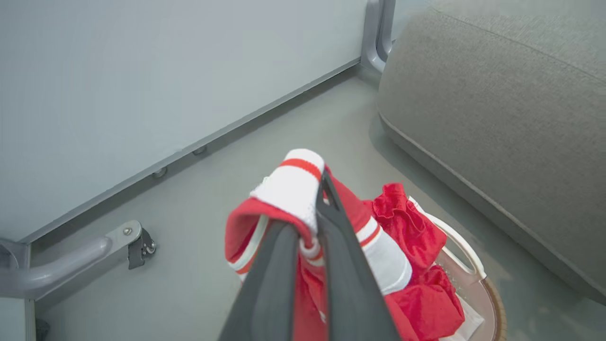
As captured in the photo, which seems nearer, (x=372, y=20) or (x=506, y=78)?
(x=506, y=78)

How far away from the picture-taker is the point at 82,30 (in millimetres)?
301

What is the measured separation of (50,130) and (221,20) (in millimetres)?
338

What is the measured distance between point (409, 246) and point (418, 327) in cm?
8.9

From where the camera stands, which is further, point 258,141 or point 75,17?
point 258,141

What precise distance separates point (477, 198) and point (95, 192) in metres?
0.745

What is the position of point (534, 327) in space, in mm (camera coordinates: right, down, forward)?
(394, 281, 362)

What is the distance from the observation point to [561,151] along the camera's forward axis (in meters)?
0.259

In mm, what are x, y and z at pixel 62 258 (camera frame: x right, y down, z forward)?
(-429, 170, 382)

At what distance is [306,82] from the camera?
63.3cm

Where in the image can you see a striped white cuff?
(293, 182)

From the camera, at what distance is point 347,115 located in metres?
0.661

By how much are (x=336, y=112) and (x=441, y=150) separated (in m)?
0.330

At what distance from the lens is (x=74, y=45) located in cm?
30.5

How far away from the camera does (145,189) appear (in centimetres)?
56.6

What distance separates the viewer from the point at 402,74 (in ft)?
1.304

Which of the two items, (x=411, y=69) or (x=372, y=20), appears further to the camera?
(x=372, y=20)

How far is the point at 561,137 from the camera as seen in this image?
10.02 inches
